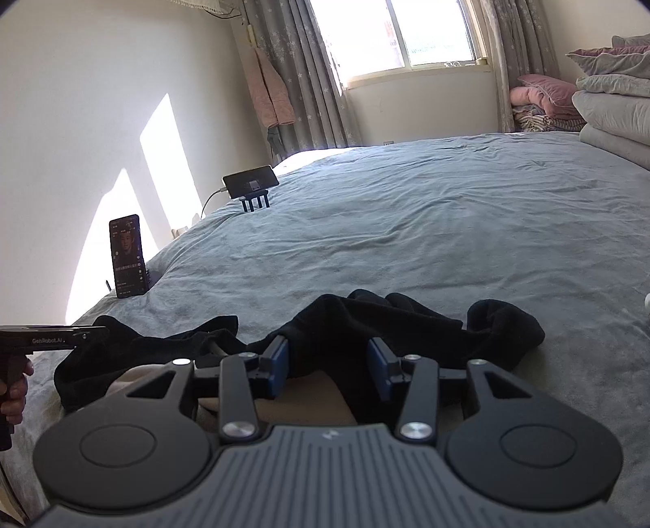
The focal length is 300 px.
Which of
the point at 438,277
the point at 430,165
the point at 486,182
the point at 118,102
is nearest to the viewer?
the point at 438,277

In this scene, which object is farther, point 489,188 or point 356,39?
point 356,39

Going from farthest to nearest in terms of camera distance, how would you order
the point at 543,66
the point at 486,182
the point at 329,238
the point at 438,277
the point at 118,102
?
the point at 543,66 → the point at 118,102 → the point at 486,182 → the point at 329,238 → the point at 438,277

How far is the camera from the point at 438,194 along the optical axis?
60.2 centimetres

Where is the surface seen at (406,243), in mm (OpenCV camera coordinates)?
(117, -40, 440)

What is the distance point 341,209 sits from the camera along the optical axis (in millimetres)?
652

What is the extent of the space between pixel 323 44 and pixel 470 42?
4.156 ft

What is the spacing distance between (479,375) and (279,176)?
1235 mm

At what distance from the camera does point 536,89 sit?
1.383 metres

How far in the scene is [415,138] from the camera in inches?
89.46

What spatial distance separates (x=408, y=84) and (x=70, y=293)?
102.53 inches

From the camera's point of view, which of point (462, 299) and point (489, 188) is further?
point (489, 188)

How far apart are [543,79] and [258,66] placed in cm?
217.6

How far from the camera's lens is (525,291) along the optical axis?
0.274 m

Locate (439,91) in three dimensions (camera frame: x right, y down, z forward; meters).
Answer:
(0.903, -1.448, 2.016)

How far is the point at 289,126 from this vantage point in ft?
7.666

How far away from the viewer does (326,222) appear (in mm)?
608

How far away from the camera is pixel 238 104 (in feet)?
7.142

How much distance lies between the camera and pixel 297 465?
0.154ft

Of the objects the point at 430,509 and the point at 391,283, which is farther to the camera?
the point at 391,283

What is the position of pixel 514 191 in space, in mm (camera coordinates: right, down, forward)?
(388, -163, 527)

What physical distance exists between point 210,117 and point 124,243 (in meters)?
1.730

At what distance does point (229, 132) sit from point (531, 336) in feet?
7.775
